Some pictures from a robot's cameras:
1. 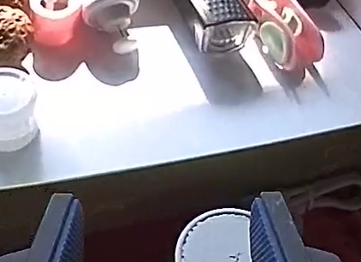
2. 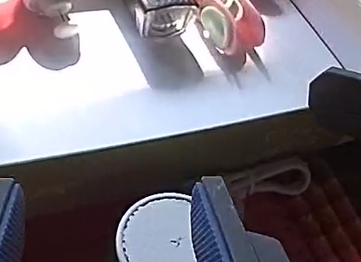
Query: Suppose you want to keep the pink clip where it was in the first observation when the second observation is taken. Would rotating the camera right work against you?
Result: yes
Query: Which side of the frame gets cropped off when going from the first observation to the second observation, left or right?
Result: left
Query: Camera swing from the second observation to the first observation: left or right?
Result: left
